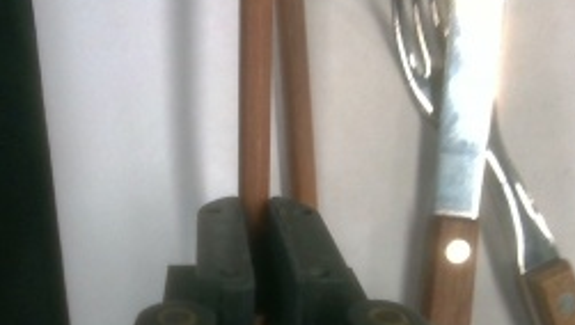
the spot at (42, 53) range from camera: 13cm.
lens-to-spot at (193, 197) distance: 14cm.
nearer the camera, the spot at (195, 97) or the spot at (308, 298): The spot at (308, 298).
